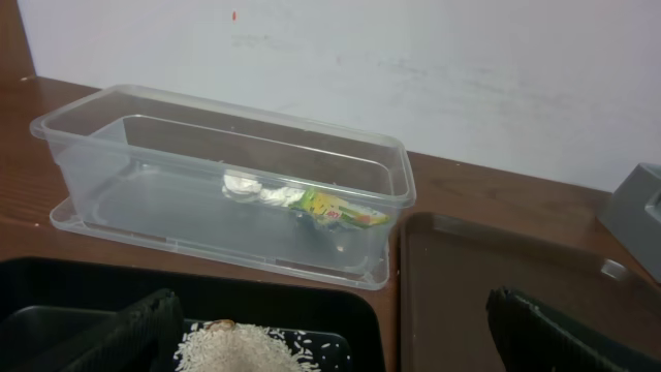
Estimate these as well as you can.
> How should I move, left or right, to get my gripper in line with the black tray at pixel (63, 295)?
Left
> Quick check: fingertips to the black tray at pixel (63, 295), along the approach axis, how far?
0.112 meters
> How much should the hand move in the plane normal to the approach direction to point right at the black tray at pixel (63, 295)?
Left: 0.197 meters, down: 0.106 meters
